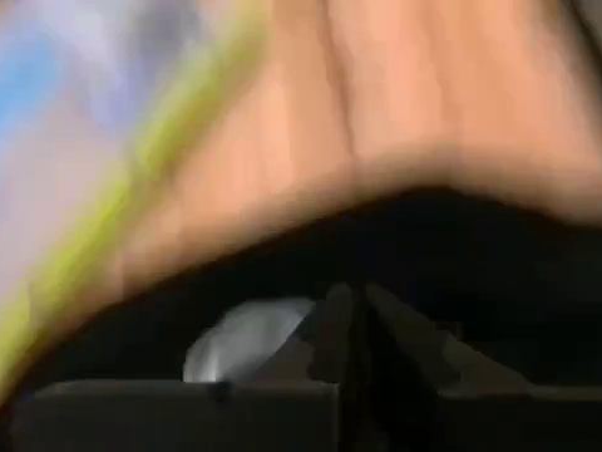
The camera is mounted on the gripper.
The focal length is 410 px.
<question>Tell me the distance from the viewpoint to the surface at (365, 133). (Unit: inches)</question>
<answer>11.8 inches</answer>
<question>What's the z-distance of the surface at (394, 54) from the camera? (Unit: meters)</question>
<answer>0.321 meters</answer>
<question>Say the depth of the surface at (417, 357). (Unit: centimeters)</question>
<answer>6.5 centimeters</answer>
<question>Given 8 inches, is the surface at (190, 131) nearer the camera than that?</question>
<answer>No</answer>
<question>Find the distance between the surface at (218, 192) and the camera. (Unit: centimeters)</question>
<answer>30.2 centimeters</answer>
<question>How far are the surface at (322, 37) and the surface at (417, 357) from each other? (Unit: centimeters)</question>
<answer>32.4 centimeters</answer>
